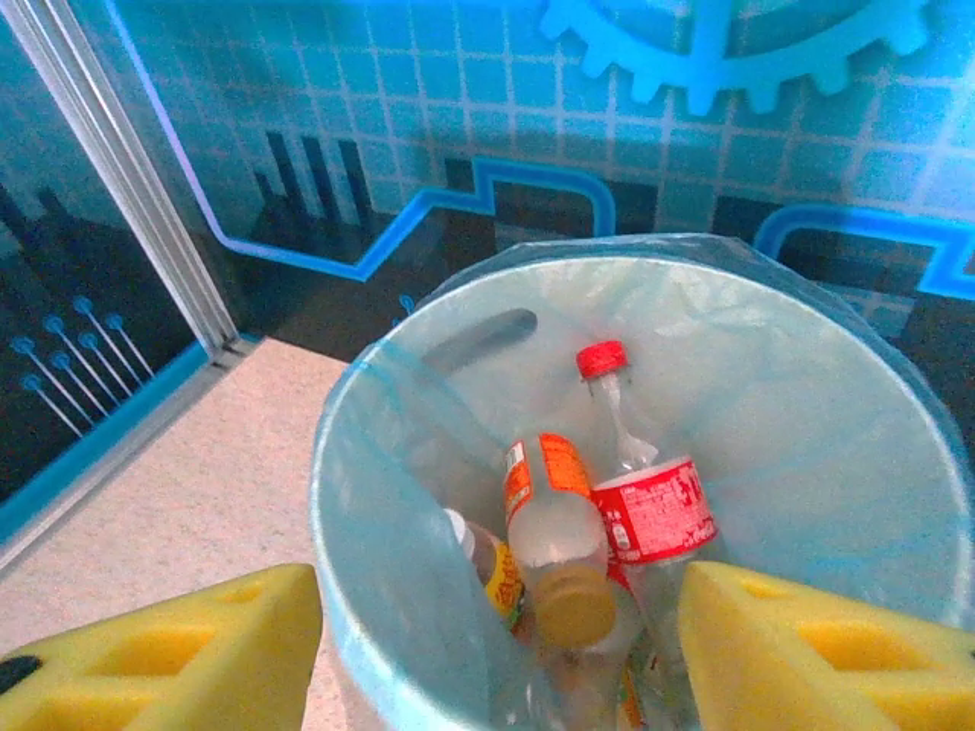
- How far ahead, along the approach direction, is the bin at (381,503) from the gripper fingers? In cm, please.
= 15.5
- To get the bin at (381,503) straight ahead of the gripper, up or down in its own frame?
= down
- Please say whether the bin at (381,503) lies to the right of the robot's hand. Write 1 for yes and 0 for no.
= 0
